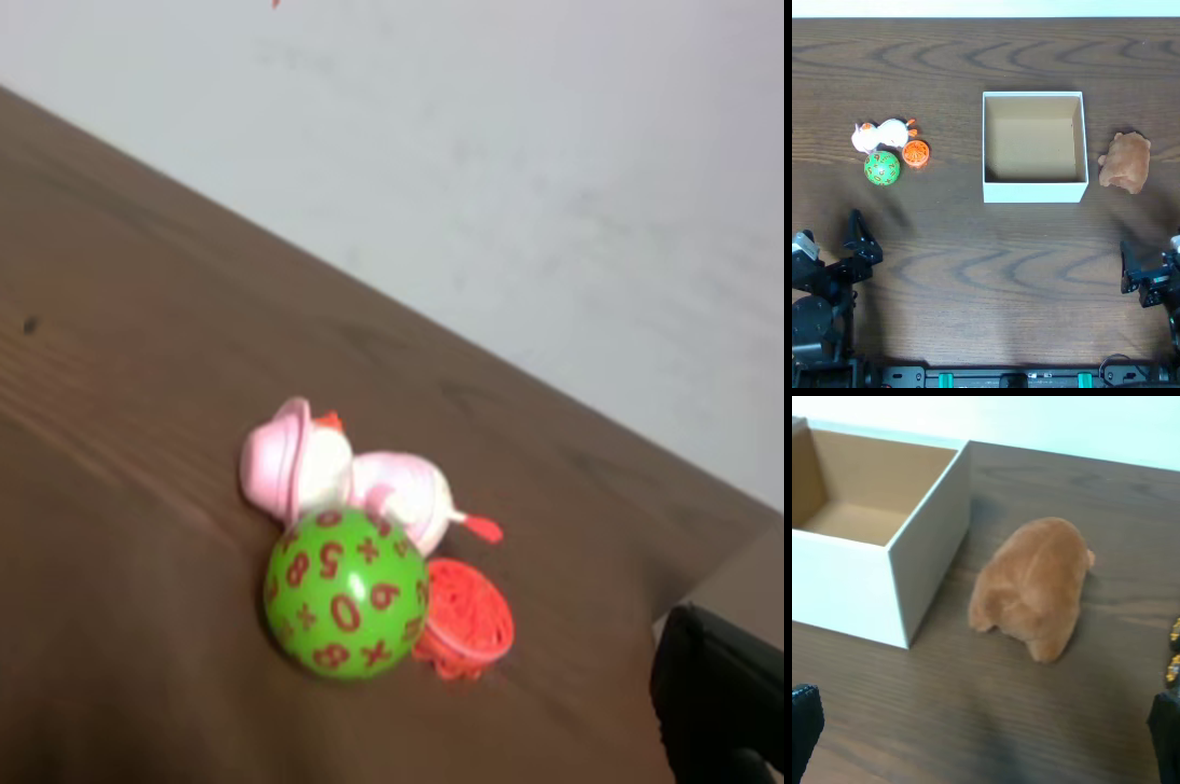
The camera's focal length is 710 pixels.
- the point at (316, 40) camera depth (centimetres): 53
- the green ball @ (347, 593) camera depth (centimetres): 25
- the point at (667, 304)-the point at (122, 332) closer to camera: point at (122, 332)
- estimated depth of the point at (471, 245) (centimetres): 60
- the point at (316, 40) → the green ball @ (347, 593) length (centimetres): 44
